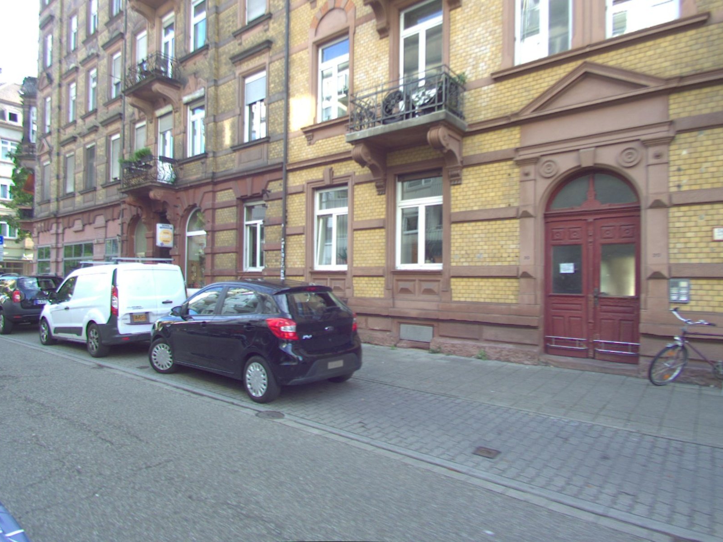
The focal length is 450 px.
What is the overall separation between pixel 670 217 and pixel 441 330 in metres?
4.19

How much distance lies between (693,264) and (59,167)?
2561 cm

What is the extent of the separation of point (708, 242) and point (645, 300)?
1125mm

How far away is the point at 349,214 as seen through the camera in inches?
424

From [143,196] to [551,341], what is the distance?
1411cm

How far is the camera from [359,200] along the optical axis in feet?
34.8

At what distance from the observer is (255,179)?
12821 mm

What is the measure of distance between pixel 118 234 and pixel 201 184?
259 inches

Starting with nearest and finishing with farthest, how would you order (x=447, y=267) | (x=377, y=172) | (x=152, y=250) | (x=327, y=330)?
(x=327, y=330) < (x=447, y=267) < (x=377, y=172) < (x=152, y=250)

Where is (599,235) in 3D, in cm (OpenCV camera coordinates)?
(403, -59, 788)

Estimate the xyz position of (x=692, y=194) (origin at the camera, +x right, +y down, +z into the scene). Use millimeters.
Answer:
(4829, -1084, 6882)

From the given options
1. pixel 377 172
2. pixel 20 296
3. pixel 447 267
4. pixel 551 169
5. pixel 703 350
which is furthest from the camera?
pixel 20 296

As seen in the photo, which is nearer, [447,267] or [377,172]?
[447,267]

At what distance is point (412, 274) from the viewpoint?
31.9 ft

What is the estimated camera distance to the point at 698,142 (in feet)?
22.7

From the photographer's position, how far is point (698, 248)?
689cm

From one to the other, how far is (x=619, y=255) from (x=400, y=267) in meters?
4.16

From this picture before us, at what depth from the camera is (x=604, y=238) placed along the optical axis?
7.84m

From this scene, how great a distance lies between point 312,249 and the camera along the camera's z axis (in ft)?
37.9

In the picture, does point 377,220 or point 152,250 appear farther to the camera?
point 152,250

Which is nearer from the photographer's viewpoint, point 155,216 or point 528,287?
point 528,287

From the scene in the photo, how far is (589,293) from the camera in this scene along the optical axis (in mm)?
7978

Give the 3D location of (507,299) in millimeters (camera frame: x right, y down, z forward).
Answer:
(2699, 514, 8531)
